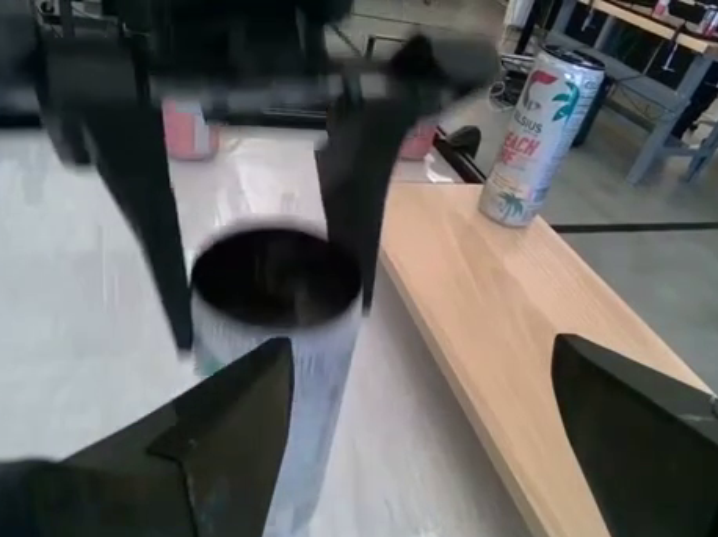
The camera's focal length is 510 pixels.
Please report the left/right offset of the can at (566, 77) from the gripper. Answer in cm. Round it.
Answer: Right 14 cm.
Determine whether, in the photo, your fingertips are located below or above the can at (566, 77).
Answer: Below.
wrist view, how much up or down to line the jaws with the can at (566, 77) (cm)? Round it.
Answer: Up 7 cm.
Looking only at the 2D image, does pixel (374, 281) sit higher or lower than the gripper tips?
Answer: Higher.
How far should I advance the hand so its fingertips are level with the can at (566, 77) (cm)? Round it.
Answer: Approx. 34 cm.
